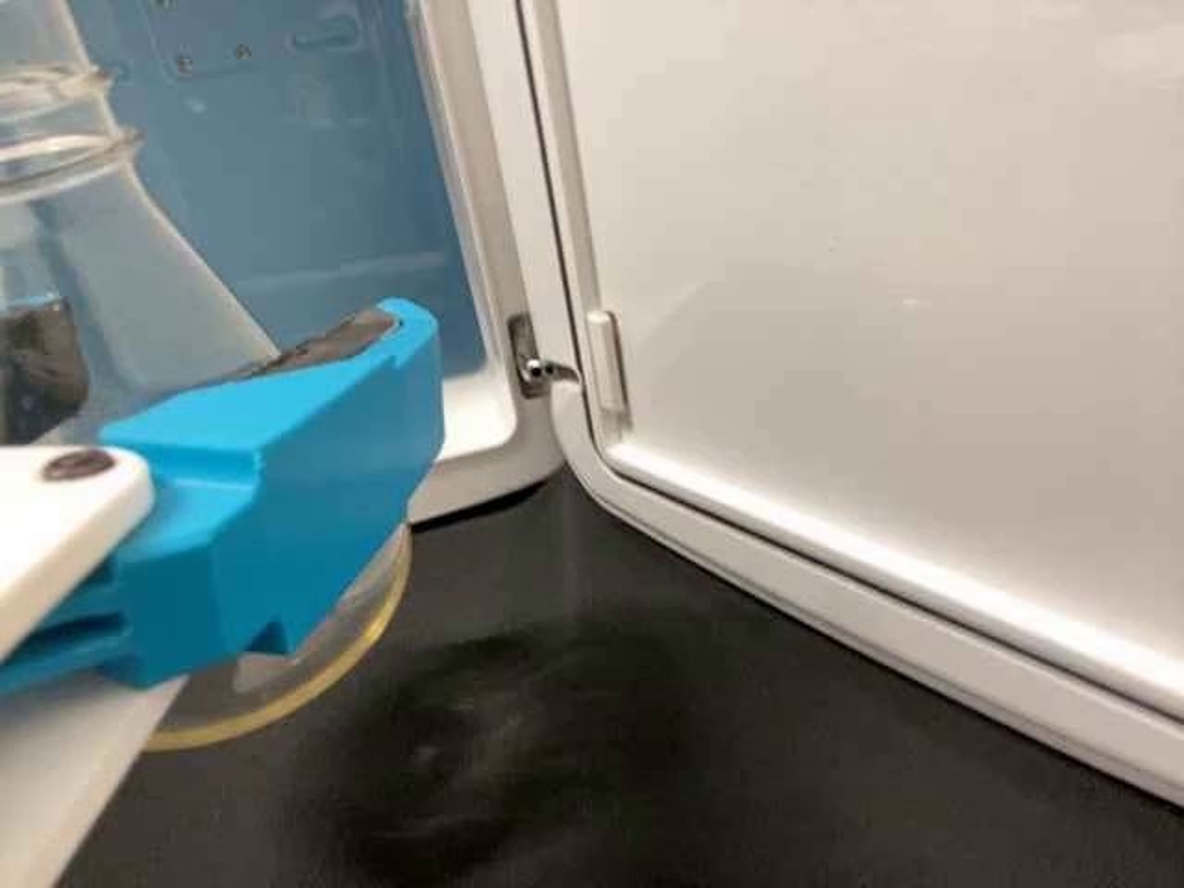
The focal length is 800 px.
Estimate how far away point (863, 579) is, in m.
0.21
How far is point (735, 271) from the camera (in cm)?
21.1
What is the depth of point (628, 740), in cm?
21.4
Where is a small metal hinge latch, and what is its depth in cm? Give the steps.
Location: (537, 370)
Opposite edges: (524, 315), (551, 384)
Size in pixels = sqrt((551 - 524)^2 + (384 - 315)^2) = 74 px
True size ≈ 2.9 cm
Distance = focal length * true size / size in pixels = 800 * 2.9 / 74 = 31.4 cm
